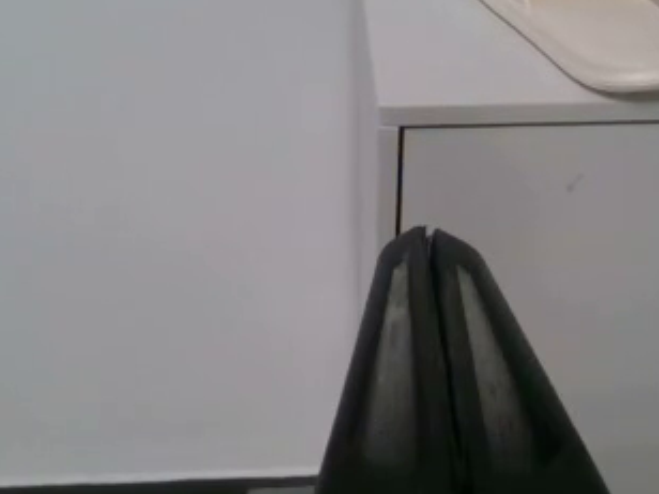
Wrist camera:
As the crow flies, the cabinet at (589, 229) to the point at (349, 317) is 35.2 centimeters.
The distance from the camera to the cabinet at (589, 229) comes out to 30.2 centimeters.
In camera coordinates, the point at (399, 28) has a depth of 31.4 centimeters.
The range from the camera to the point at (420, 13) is 32.9 centimeters.
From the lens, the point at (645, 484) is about 42.6 centimeters away.
